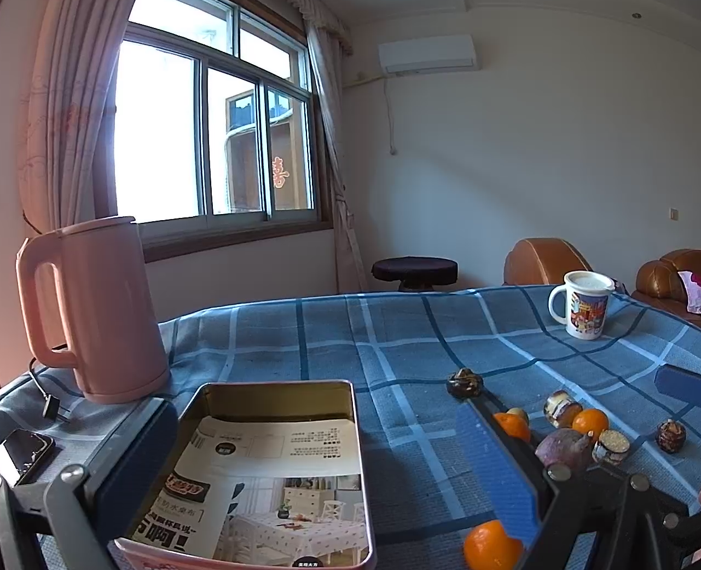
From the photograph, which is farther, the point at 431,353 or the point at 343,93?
the point at 343,93

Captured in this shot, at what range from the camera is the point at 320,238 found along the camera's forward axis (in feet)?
7.919

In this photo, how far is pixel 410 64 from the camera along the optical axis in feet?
7.342

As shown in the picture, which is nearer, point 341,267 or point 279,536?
point 279,536

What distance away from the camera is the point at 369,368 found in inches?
16.29

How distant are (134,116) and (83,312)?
3.943 ft

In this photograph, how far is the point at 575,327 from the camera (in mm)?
482

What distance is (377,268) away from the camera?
2269 millimetres

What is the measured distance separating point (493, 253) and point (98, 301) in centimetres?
258.3

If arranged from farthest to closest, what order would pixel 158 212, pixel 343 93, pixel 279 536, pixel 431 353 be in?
pixel 343 93
pixel 158 212
pixel 431 353
pixel 279 536

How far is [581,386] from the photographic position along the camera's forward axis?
32.9cm

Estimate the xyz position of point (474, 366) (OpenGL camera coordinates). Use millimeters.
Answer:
(169, -106, -419)

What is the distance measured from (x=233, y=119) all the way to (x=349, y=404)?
6.001 feet

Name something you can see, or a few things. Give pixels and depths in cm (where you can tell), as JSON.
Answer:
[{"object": "pink kettle", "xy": [106, 315], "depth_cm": 32.0}, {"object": "phone", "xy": [2, 471]}]

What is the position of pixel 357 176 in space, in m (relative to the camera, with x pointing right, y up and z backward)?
(0.072, 0.917, -2.723)

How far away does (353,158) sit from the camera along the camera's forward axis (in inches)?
106.35

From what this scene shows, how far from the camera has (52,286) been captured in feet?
2.140

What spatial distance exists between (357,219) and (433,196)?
67.8 cm
